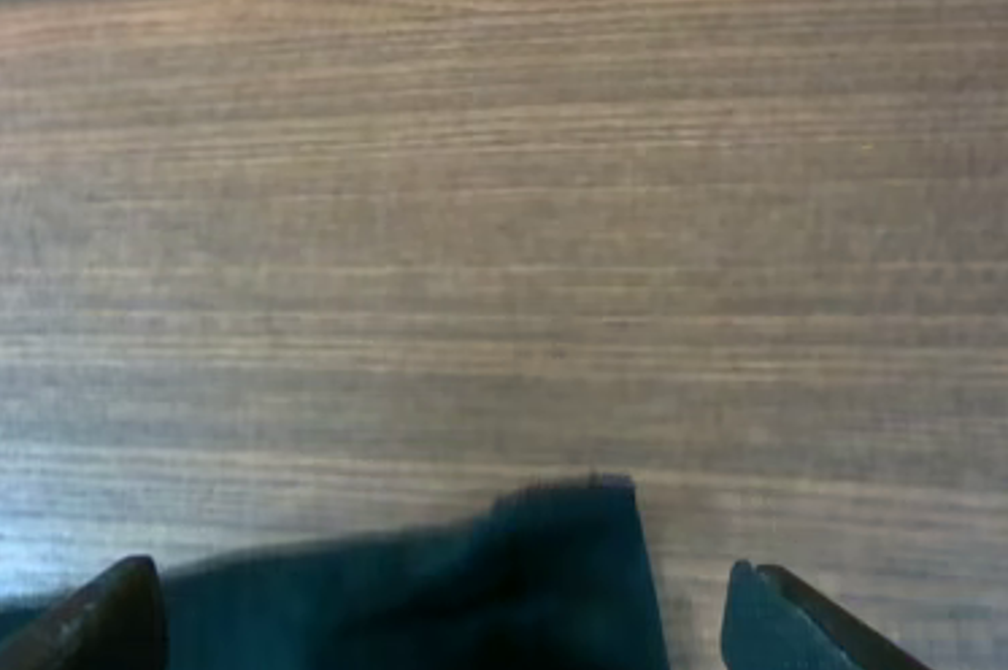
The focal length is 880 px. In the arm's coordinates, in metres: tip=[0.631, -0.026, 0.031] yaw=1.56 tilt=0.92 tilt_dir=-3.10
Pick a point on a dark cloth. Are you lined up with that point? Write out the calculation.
Dark cloth: pixel (452, 647)
Spot straight below the gripper: (482, 640)
Offset right in the image ≈ -0.005 m
Offset up in the image ≈ -0.001 m
Image right, in the arm's axes = (cos(yaw), sin(yaw)) = (cos(1.56), sin(1.56)) = (0.011, 1.000)
Image up, in the arm's axes = (-sin(yaw), cos(yaw)) = (-1.000, 0.011)
Move = offset right * image right + offset up * image up = -0.005 * (0.011, 1.000) + (-0.001) * (-1.000, 0.011) = (0.001, -0.005) m
New position = tip + move = (0.631, -0.026) + (0.001, -0.005) = (0.632, -0.031) m
Distance to move = sqrt(0.001^2 + (-0.005)^2) = 0.005 m
Lined up (within 0.02 m)? 0.005 < 0.02, so yes
